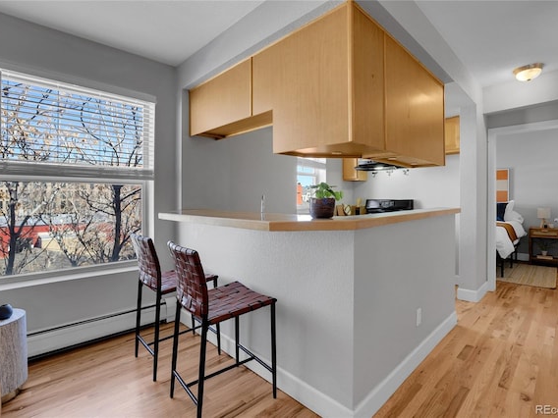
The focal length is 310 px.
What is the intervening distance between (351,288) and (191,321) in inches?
77.1

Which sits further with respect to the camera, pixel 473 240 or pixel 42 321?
pixel 473 240

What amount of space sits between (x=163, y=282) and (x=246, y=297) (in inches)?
31.2

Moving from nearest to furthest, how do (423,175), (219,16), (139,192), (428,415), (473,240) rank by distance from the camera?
1. (428,415)
2. (219,16)
3. (139,192)
4. (473,240)
5. (423,175)

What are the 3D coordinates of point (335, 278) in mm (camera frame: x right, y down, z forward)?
(311, 379, 1669)

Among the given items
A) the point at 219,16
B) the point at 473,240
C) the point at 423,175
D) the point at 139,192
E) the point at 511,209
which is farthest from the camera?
the point at 511,209

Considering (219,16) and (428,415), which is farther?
(219,16)

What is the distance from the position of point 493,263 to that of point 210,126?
3973 millimetres

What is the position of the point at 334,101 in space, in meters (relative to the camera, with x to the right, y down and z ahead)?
(0.31, -0.60, 1.71)

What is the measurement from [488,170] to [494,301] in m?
1.65

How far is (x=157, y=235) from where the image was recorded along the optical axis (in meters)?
3.03

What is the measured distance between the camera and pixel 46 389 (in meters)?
2.04

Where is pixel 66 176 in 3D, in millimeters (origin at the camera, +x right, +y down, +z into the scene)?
(-1737, -270, 2533)

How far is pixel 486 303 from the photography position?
11.5 ft

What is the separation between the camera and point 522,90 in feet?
11.5

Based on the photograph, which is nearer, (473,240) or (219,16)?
(219,16)

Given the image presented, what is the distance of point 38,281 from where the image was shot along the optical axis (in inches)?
96.7

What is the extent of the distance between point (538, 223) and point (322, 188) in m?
6.10

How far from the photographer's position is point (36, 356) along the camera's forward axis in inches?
94.5

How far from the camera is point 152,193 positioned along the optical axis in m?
3.01

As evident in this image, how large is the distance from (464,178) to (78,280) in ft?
13.6

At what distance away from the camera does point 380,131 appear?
1.93m

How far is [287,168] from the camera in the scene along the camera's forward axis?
13.0ft
